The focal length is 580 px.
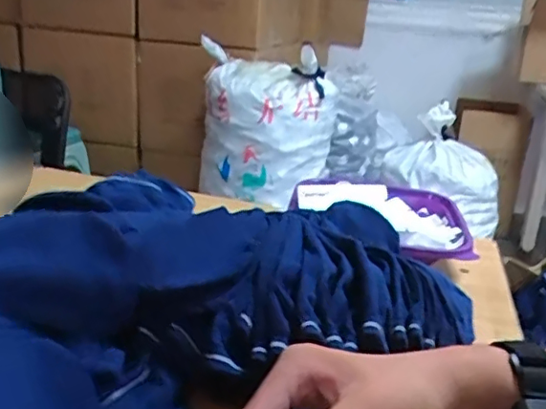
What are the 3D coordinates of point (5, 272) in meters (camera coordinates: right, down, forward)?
(-0.145, 0.037, 0.317)

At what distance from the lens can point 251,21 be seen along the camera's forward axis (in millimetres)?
2400

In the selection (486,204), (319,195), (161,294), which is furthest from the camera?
(486,204)

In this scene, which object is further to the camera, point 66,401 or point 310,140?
point 310,140

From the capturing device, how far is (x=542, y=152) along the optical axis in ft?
8.25

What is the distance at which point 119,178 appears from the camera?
59.9 centimetres

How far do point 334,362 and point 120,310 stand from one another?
0.438 feet

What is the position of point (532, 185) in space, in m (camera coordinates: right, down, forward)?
(1.169, -0.084, 2.607)

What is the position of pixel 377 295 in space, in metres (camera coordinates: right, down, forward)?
(0.068, 0.059, 0.377)

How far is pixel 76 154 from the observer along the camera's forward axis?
208.7 centimetres

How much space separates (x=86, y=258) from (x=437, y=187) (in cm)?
180.3

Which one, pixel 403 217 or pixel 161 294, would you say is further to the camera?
pixel 403 217

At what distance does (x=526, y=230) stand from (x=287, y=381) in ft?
8.21

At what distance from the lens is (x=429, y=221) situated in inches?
25.62

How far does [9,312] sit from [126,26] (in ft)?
7.32

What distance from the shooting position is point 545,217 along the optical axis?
99.07 inches

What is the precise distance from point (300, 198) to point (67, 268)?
309mm

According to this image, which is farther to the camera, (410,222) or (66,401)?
(410,222)

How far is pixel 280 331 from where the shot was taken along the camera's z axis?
34.7 cm

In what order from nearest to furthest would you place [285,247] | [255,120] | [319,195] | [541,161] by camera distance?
[285,247]
[319,195]
[255,120]
[541,161]

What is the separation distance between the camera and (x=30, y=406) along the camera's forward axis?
0.30m

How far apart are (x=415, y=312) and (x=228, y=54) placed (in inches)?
67.03

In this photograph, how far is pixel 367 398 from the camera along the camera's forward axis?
0.930 feet
